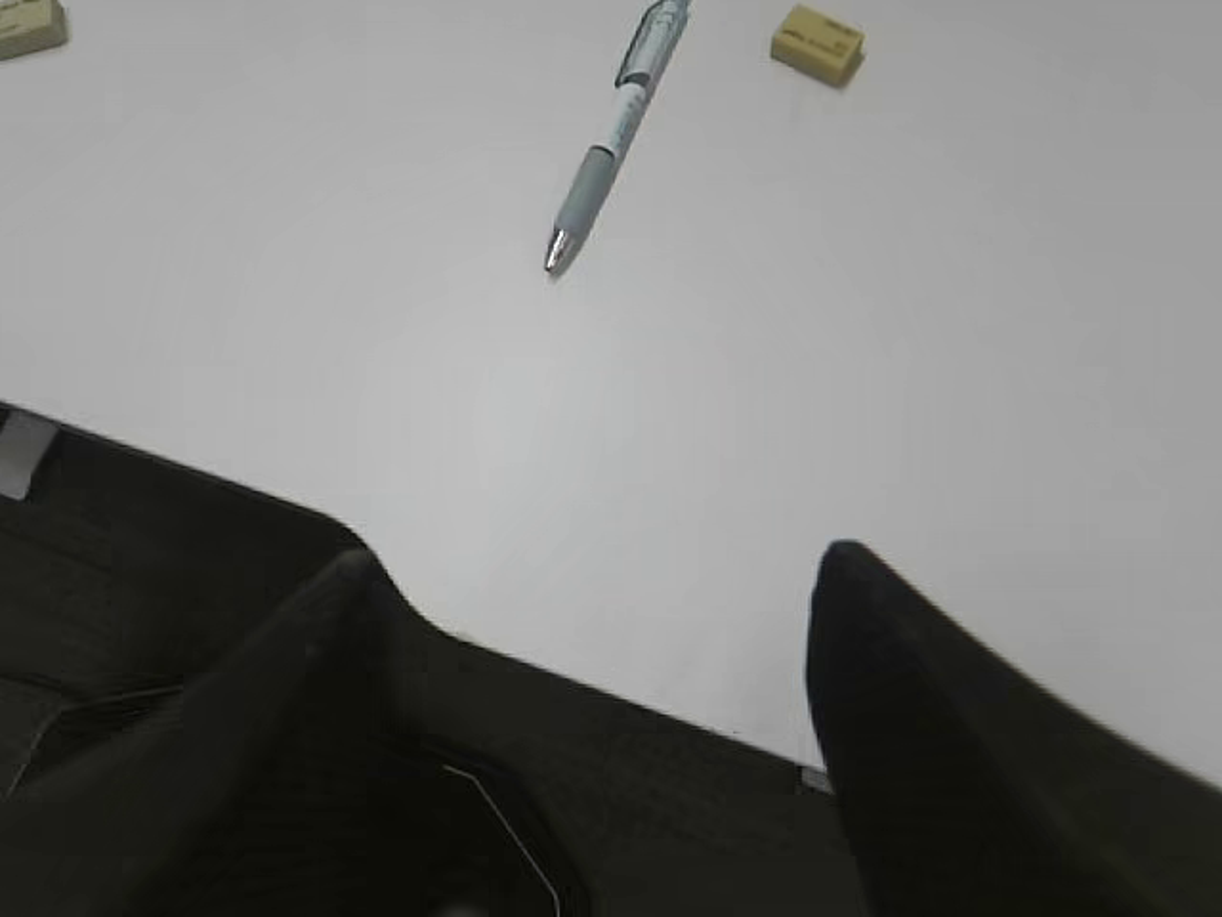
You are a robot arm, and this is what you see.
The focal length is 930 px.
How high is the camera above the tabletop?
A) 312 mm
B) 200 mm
A

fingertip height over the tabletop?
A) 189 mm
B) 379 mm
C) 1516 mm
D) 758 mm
A

